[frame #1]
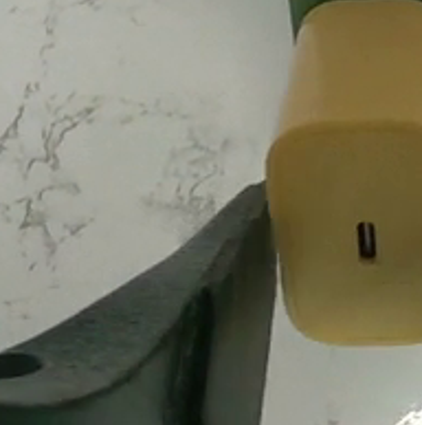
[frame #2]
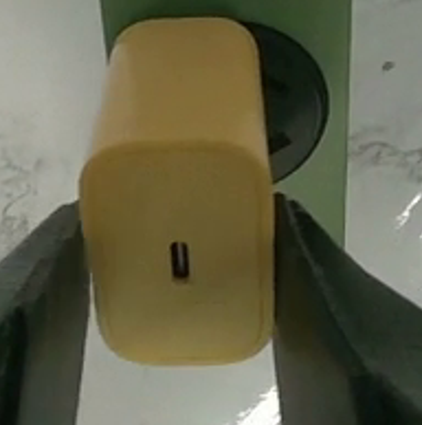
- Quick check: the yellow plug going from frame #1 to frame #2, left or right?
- Left
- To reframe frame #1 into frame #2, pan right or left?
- Right
